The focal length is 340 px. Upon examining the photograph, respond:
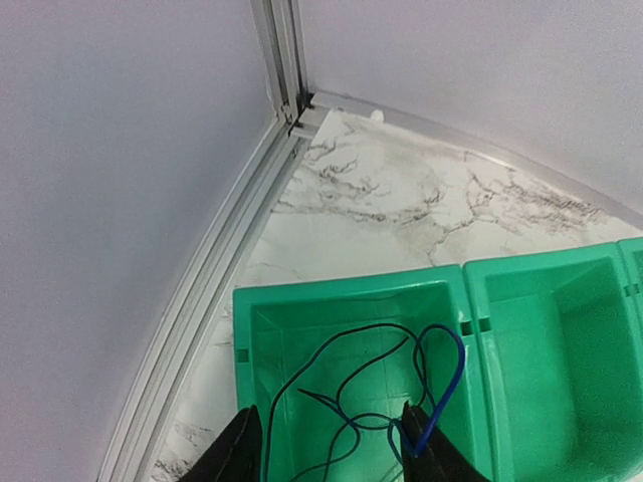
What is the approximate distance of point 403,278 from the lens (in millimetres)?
168

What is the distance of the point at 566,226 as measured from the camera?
0.854ft

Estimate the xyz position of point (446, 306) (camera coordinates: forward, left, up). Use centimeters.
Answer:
(16.8, -6.2, -3.1)

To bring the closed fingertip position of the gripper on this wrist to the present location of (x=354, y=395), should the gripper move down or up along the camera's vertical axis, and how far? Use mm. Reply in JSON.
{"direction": "down", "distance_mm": 46}

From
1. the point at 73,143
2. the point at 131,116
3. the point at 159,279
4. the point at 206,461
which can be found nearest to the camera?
the point at 206,461

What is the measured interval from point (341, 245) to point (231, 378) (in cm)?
13.0

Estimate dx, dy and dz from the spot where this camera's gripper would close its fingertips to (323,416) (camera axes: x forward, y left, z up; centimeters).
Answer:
(11.8, 0.4, -6.1)

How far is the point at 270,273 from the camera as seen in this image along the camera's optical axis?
0.845 ft

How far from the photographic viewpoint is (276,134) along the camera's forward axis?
1.139ft

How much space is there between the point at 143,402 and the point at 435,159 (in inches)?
13.08

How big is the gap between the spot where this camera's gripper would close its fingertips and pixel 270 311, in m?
0.095

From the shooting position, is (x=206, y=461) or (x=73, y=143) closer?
(x=206, y=461)

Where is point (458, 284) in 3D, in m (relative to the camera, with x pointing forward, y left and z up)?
(0.165, -0.067, -0.019)

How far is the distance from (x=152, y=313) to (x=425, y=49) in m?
0.331

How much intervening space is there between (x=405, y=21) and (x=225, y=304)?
27.7 centimetres

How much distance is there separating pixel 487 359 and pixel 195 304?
22.7 cm

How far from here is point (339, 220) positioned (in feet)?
0.891

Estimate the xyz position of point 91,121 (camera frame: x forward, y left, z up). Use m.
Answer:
(0.152, 0.134, 0.072)

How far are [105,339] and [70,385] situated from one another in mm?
46

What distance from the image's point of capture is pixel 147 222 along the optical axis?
231mm

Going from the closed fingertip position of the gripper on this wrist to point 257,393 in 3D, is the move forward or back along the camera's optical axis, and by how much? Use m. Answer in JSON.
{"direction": "forward", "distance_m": 0.062}

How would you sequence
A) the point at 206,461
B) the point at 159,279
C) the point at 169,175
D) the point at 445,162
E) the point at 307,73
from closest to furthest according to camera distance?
1. the point at 206,461
2. the point at 169,175
3. the point at 159,279
4. the point at 445,162
5. the point at 307,73

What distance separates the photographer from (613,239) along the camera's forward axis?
0.829 feet

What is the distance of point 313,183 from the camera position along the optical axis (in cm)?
28.6

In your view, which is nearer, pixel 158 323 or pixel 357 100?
pixel 158 323

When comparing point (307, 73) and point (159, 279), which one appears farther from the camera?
point (307, 73)

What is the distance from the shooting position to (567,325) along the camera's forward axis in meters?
0.214
